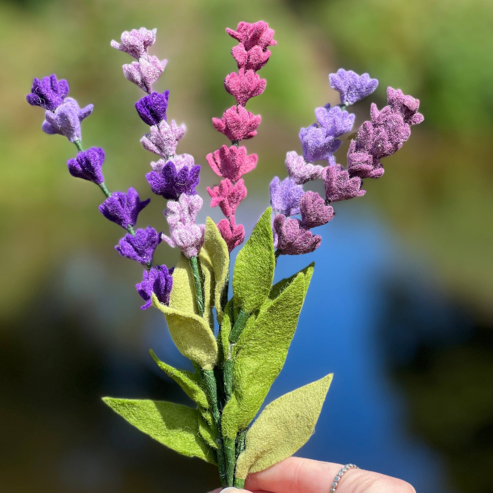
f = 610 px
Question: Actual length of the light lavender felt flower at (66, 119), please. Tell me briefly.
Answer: Roughly 0.021 meters.

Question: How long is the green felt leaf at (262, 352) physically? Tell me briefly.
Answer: Roughly 0.074 meters.

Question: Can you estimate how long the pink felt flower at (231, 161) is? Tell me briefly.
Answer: Roughly 0.019 meters at its longest.

